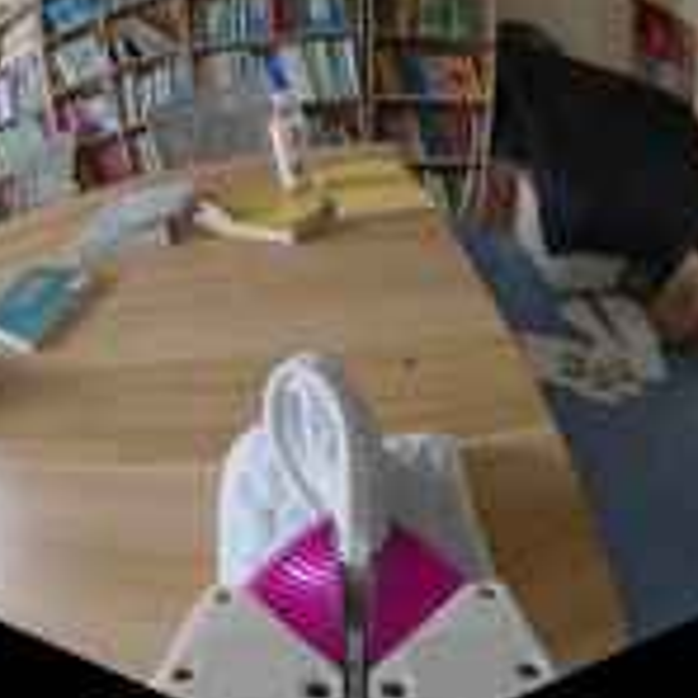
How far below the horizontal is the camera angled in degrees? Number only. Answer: 44
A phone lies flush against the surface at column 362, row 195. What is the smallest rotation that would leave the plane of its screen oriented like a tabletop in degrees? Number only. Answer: 1
